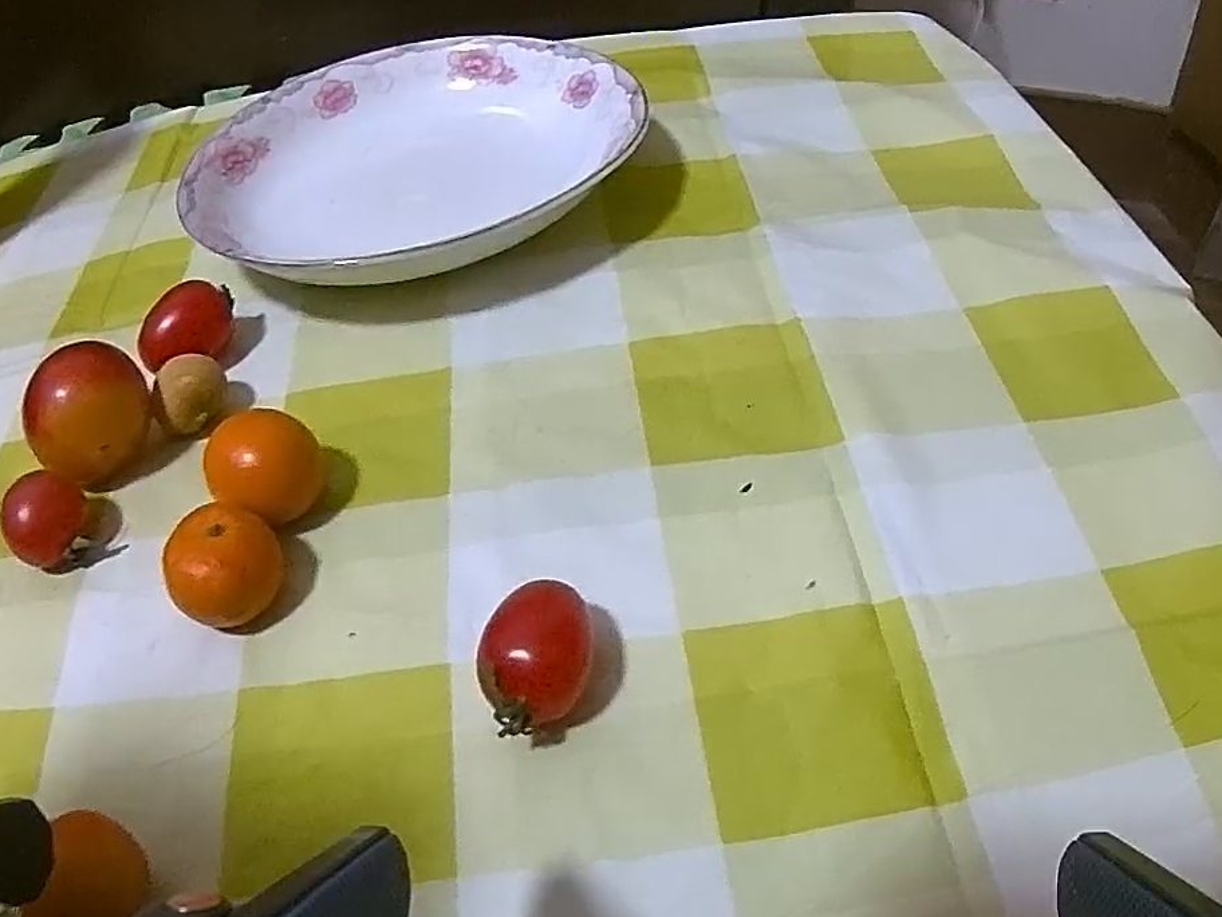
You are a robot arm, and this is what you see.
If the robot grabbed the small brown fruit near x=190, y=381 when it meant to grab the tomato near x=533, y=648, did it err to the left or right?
left

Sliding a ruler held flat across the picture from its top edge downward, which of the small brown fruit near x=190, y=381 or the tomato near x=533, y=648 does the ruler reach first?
the small brown fruit

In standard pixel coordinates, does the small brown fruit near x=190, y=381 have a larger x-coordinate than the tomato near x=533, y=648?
no

